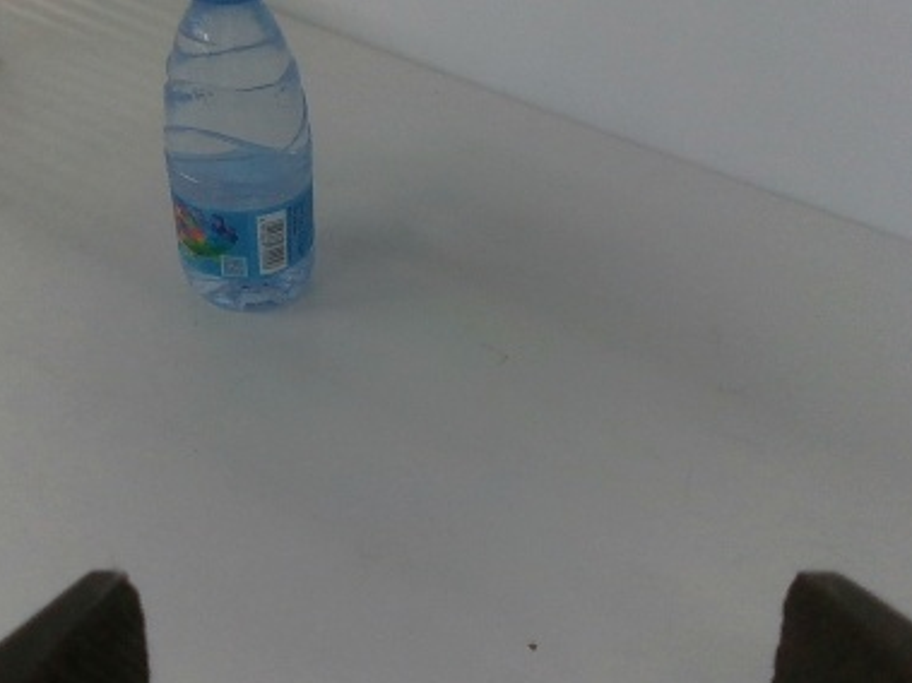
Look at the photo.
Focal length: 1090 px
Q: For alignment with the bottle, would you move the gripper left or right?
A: Left.
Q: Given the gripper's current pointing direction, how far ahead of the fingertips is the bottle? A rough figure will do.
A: 35 cm.
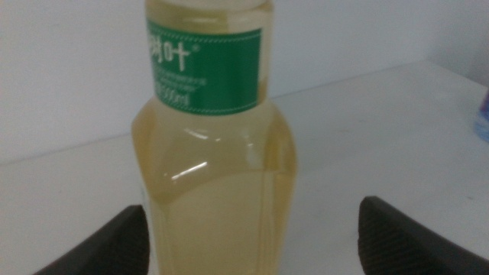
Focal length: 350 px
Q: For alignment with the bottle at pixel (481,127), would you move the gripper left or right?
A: Right.
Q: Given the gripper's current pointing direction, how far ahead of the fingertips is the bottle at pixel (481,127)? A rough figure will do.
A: 25 cm.
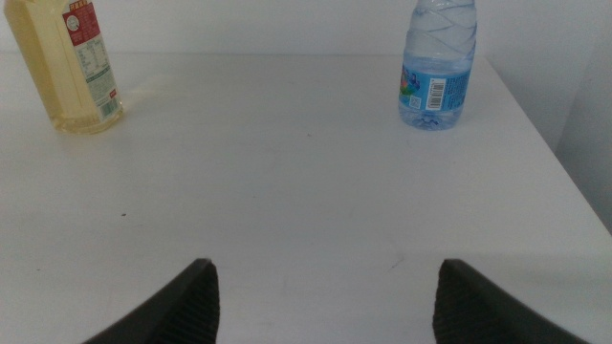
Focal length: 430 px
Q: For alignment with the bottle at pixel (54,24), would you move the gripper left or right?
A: Left.
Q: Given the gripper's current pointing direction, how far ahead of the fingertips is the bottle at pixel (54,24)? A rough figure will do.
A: 30 cm.
